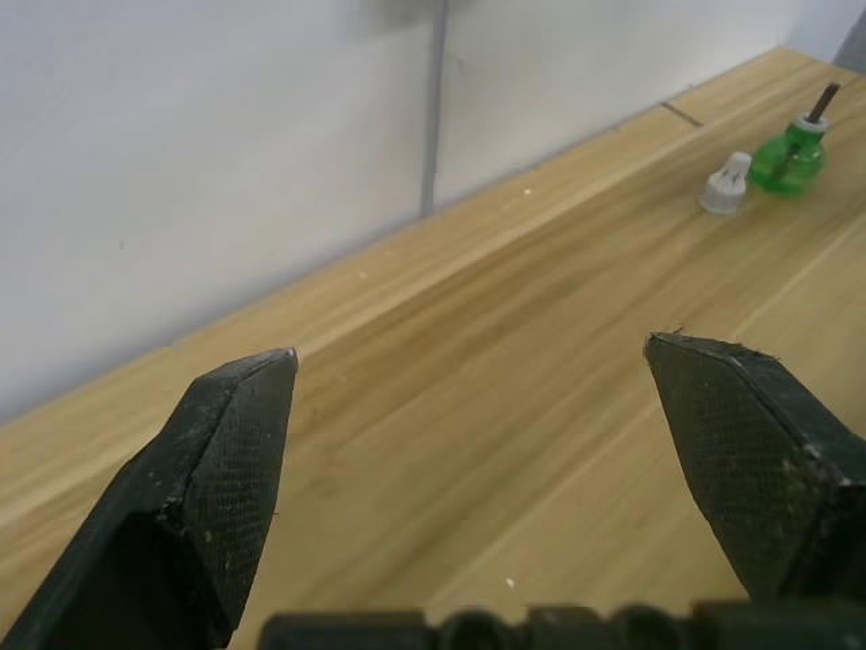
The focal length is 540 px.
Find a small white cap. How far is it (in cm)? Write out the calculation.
Location: (727, 184)
Opposite edges: (713, 213), (742, 152)
Size in pixels = √((742 − 713)² + (213 − 152)²) = 68 px
Real size ≈ 4.6 cm
Distance from the camera = focal length × real size / size in pixels = 540 × 4.6 / 68 = 36.5 cm
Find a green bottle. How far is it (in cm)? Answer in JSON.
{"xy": [788, 155], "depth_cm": 39.7}
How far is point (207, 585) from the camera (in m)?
0.064
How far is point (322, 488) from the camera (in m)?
0.253
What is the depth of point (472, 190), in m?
0.463
